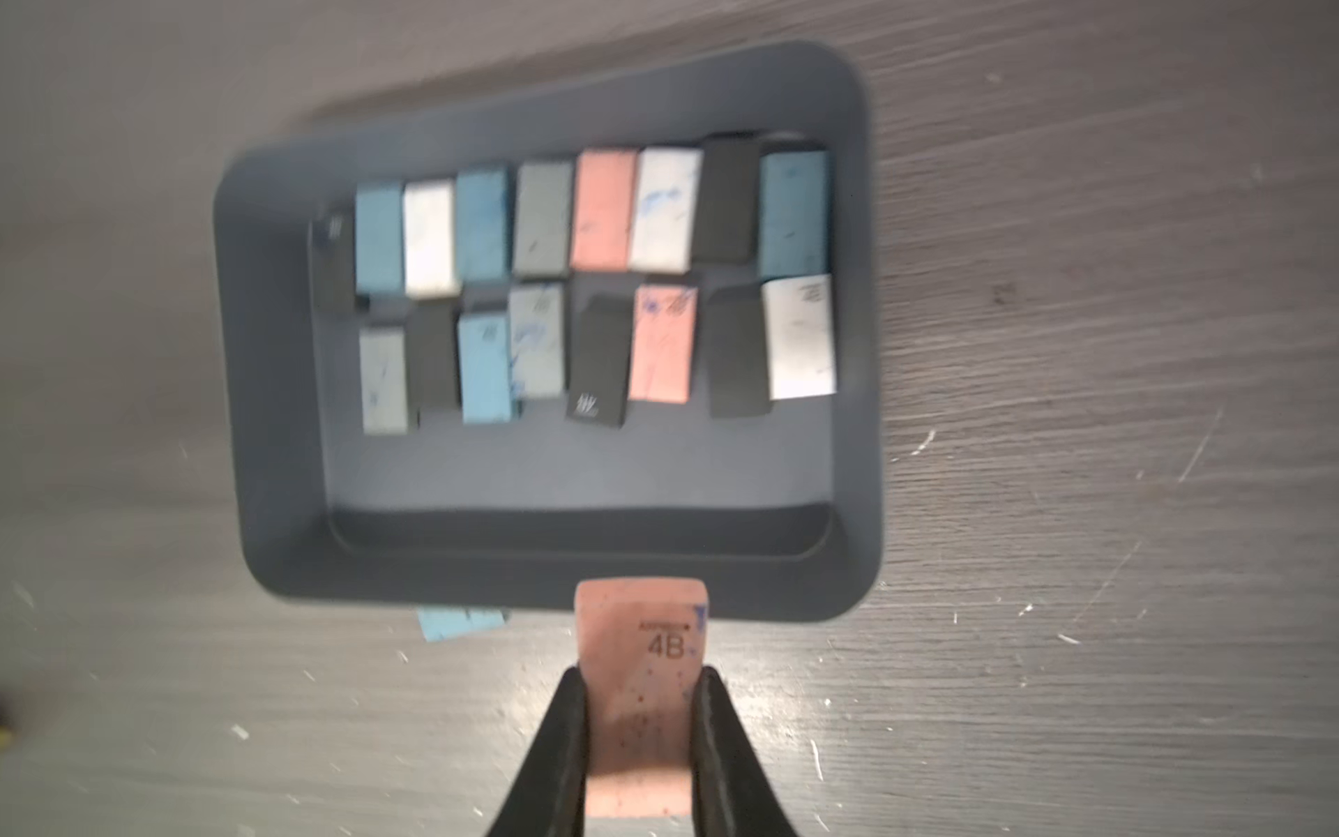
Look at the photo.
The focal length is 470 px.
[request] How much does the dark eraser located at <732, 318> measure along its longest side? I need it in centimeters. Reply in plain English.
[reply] I'd say 5.0 cm.
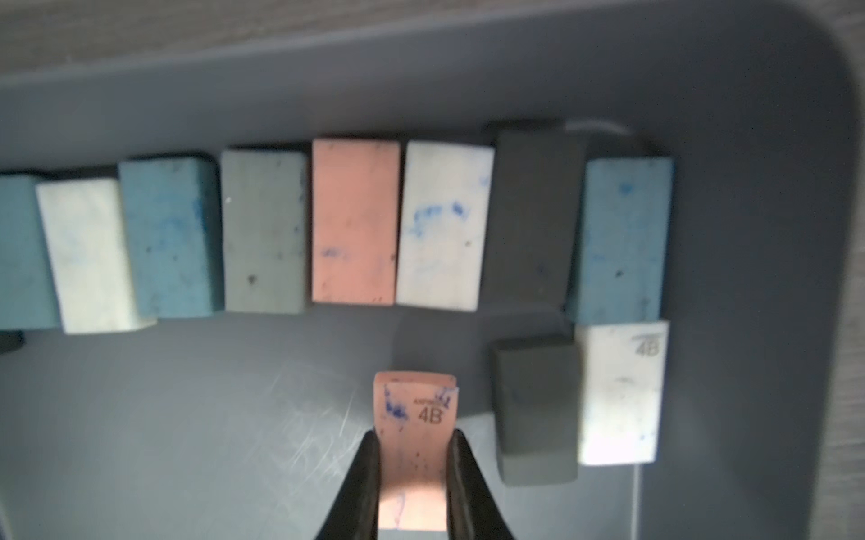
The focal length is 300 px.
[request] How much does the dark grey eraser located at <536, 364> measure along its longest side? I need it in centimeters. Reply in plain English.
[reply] I'd say 4.6 cm.
